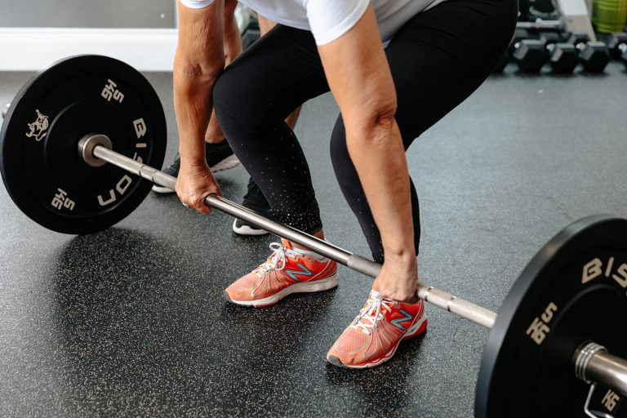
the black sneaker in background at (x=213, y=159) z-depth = 2.80 m.
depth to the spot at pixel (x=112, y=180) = 2.49 m.
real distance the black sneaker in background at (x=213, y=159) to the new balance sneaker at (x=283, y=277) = 0.67 m.
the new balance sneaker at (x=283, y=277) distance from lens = 2.23 m.
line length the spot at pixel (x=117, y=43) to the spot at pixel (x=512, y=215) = 1.88 m.
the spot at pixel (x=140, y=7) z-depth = 3.85 m.
